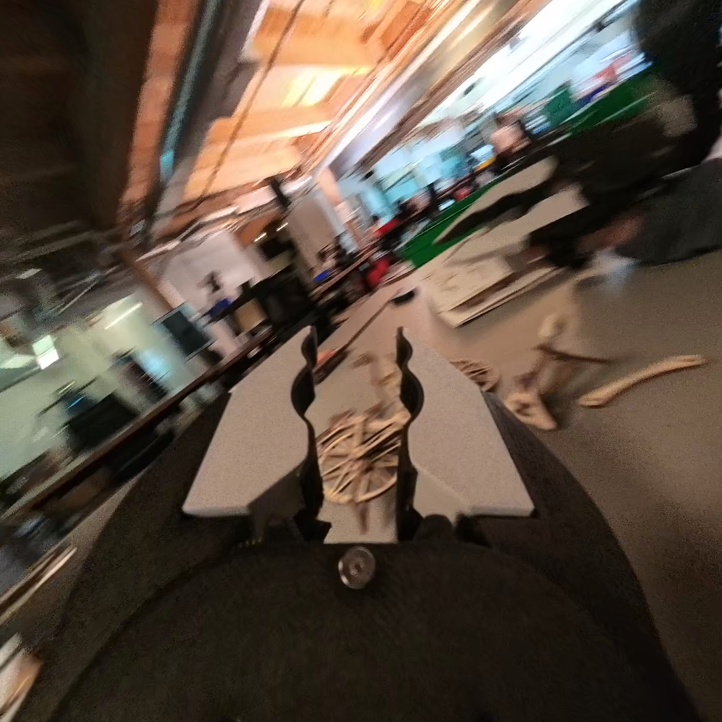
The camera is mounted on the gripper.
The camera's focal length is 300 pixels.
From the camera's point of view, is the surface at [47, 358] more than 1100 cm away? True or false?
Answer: false
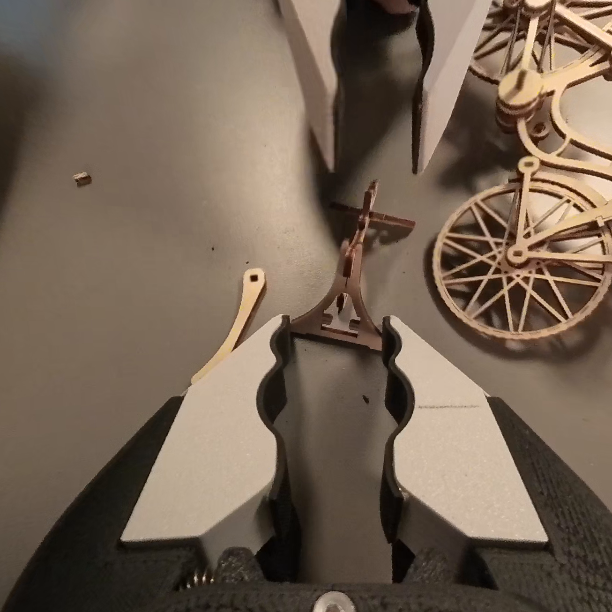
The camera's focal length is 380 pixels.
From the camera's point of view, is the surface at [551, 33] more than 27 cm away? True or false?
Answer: false
